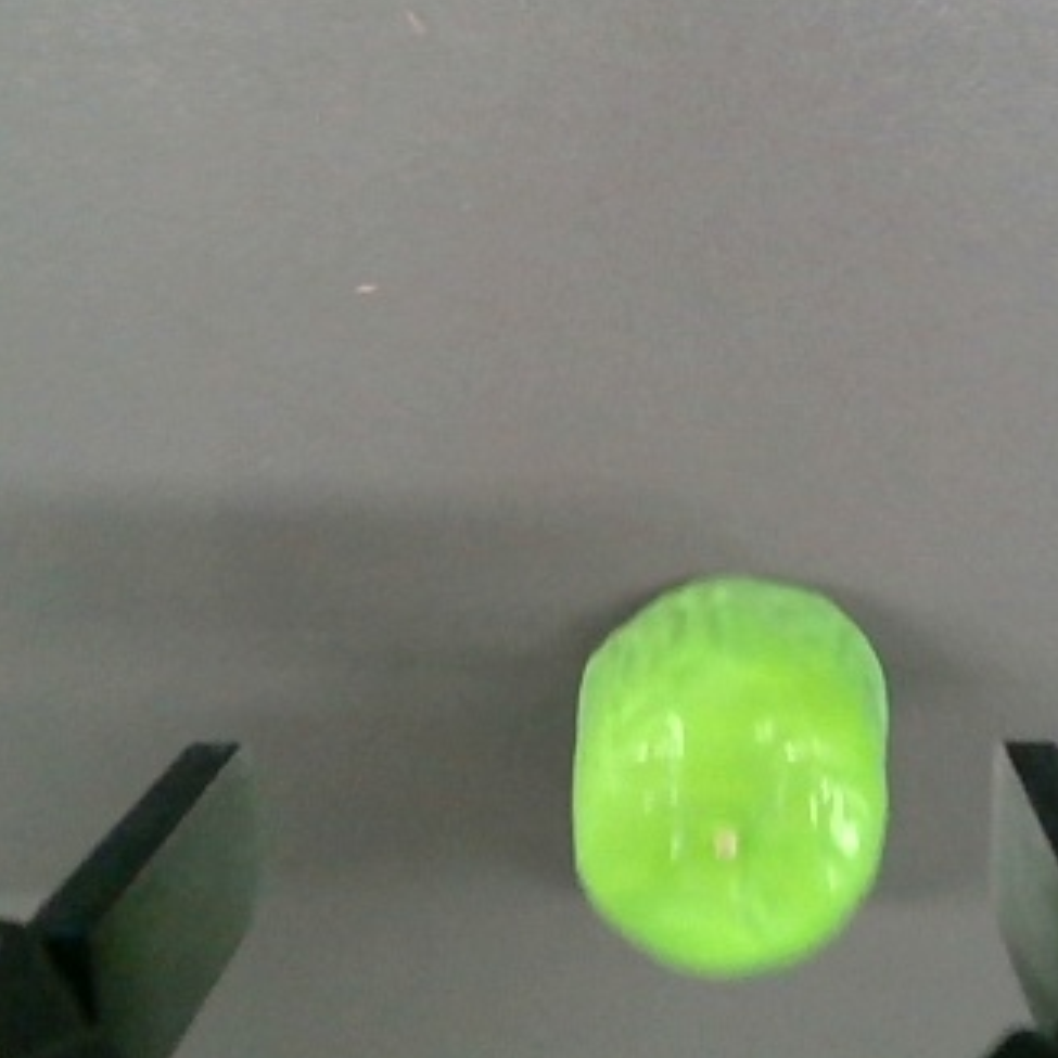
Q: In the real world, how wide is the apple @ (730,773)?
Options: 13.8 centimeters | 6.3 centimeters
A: 6.3 centimeters
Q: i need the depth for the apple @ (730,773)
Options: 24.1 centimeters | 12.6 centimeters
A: 24.1 centimeters
